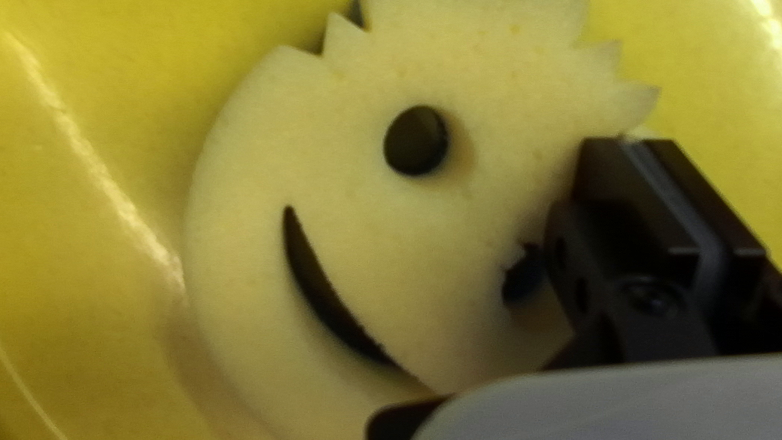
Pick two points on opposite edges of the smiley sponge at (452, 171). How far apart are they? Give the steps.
True size ≈ 9.9 cm
Edge pixels: (213, 360), (616, 43)
Size in the image = sqrt((616 - 213)^2 + (360 - 43)^2) = 513 px
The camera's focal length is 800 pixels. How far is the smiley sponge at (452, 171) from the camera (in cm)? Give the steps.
Depth = focal length * true size / size in the image = 800 * 9.9 / 513 = 15.4 cm
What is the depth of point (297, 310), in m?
0.16
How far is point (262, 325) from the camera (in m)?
0.16
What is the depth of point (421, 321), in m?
0.16
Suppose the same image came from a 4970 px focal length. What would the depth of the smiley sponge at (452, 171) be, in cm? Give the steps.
Depth = focal length * true size / size in the image = 4970 * 9.9 / 513 = 95.9 cm
